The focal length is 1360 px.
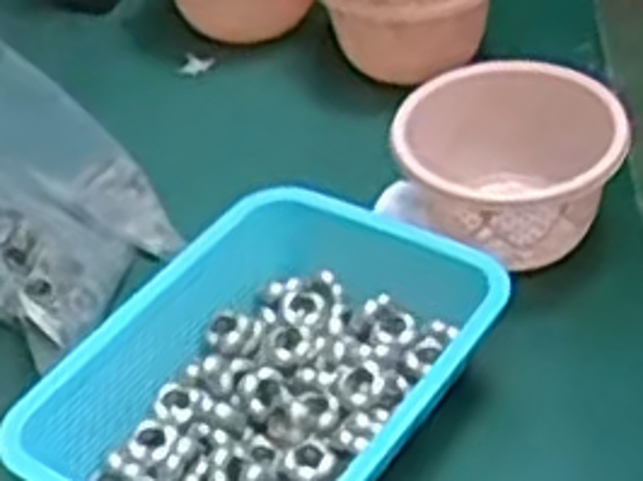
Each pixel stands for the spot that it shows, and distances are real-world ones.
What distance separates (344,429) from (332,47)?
0.390 m

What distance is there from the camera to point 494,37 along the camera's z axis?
3.493 ft

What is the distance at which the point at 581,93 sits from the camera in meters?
0.883

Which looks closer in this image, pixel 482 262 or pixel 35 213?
pixel 482 262

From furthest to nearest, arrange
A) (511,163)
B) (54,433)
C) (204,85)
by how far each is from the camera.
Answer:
(204,85) → (511,163) → (54,433)

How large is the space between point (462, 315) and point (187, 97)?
1.263 ft

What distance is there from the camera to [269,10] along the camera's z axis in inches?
41.37

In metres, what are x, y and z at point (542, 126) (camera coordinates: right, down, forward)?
(0.148, -0.076, 0.907)

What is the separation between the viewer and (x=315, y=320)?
2.688 ft

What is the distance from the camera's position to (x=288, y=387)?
784 millimetres

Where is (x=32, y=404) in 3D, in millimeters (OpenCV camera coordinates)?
(-154, 88, 732)

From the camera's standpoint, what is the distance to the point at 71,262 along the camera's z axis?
86.0 centimetres

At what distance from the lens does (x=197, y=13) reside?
1.092 m

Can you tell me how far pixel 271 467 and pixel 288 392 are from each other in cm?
5.0

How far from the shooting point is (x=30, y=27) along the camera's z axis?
1.157 metres

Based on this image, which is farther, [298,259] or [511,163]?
[511,163]

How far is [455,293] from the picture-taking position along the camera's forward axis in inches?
31.33

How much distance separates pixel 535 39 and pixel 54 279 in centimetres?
43.6

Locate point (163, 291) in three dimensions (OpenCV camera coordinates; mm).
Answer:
(-93, 30, 809)

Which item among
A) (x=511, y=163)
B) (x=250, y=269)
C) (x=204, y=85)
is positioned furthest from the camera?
(x=204, y=85)

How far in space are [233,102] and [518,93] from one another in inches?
10.53

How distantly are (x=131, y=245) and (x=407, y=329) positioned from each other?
7.78 inches

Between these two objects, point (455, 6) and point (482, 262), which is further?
point (455, 6)
